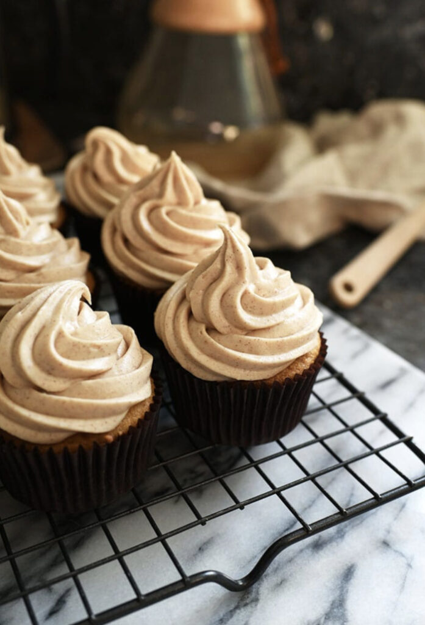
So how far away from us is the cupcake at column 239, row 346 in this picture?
roughly 42.8 centimetres
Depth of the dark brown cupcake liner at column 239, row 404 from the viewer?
roughly 44.1 centimetres
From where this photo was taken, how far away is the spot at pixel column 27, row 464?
roughly 40.5 centimetres
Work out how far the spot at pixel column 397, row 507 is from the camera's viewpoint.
roughly 44.0 centimetres
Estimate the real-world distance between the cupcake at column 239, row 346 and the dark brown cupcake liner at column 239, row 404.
roughly 2.7 centimetres
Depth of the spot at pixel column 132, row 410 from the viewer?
roughly 41.8 centimetres
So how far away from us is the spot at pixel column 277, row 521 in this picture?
roughly 43.2 centimetres
